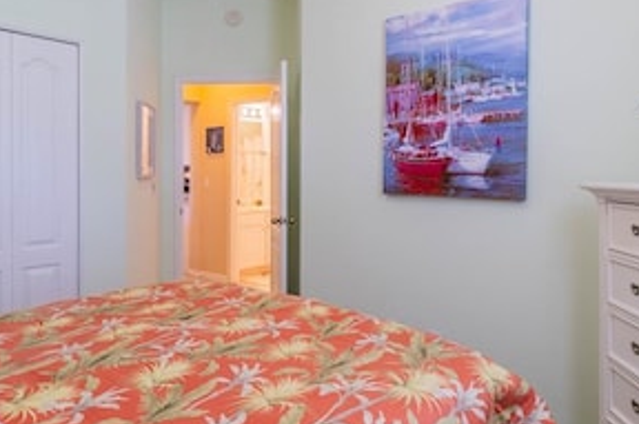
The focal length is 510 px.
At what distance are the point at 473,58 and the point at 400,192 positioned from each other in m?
0.81

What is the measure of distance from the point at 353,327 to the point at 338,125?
5.89 feet

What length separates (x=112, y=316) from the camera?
1.76 metres

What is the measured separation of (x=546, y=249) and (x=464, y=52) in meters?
1.04

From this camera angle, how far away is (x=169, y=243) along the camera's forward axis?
167 inches

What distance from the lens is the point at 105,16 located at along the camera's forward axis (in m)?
2.90

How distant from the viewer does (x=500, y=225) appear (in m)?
2.62

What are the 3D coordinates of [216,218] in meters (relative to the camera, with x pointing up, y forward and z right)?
(-0.04, 5.75, -1.21)

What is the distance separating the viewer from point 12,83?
8.30ft

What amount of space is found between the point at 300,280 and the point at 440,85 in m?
1.61

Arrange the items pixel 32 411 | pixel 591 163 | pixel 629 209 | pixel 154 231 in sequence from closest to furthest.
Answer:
1. pixel 32 411
2. pixel 629 209
3. pixel 591 163
4. pixel 154 231

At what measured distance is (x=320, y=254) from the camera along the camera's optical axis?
3.39 m

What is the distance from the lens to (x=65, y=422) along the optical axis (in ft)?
3.53

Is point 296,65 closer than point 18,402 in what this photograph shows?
No

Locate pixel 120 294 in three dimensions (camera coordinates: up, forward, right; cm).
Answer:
(-32, 204, -81)

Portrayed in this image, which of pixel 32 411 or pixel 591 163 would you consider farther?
pixel 591 163

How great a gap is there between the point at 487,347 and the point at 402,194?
892mm

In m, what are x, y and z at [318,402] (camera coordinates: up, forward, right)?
(-0.42, 1.18, -0.01)

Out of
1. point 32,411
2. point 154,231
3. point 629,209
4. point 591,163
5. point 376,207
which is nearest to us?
point 32,411

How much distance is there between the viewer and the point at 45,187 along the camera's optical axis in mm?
2734

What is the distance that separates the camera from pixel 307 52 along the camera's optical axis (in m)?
3.33

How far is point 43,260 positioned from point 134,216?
0.75 m
